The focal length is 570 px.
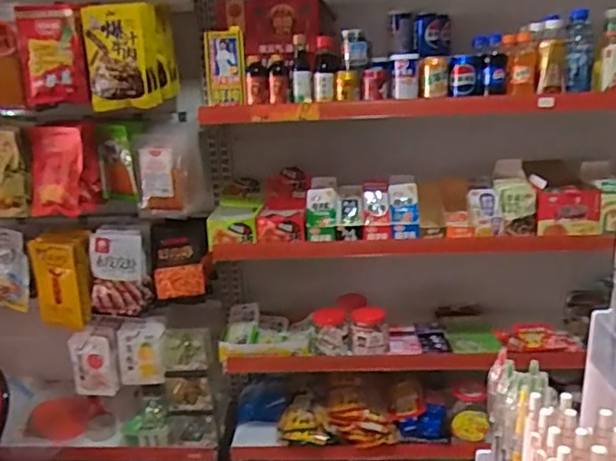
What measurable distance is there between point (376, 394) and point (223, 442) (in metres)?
0.466

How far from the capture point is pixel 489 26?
5.045ft

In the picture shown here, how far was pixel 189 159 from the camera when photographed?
4.685ft

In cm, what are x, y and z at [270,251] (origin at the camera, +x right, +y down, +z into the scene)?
(-9.4, 5.2, 143.2)

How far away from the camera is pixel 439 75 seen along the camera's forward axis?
4.361 ft

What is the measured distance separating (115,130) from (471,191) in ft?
2.929

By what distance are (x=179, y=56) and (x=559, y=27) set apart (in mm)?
966

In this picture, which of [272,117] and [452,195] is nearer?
[272,117]

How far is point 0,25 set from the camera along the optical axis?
1406 mm

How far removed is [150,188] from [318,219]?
42.3 cm

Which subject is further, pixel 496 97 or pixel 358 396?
pixel 358 396

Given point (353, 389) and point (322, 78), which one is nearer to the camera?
point (322, 78)

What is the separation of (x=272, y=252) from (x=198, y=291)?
249 mm

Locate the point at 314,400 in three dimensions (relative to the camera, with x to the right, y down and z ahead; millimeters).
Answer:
(18, 477, 1609)

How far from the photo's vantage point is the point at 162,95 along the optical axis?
4.674 ft

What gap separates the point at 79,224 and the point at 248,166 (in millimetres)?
517

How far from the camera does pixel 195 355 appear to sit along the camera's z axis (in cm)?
152.3

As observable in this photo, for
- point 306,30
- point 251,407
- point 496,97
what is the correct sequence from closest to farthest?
1. point 496,97
2. point 306,30
3. point 251,407

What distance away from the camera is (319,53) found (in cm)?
136.1

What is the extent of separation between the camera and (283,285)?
5.795ft

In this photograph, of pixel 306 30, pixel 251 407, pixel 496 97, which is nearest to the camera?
pixel 496 97

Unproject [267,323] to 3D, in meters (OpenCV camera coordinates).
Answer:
(-0.115, 0.262, 1.619)

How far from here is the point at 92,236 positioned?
4.899 feet
